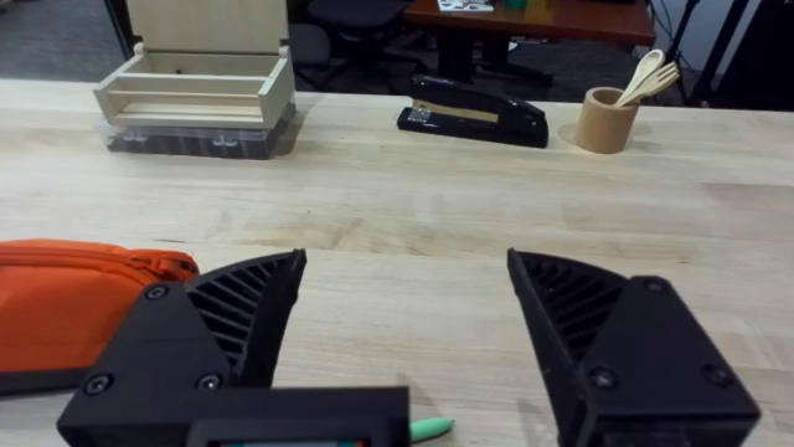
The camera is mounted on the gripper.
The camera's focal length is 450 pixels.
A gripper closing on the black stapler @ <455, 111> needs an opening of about 5.7 centimeters.
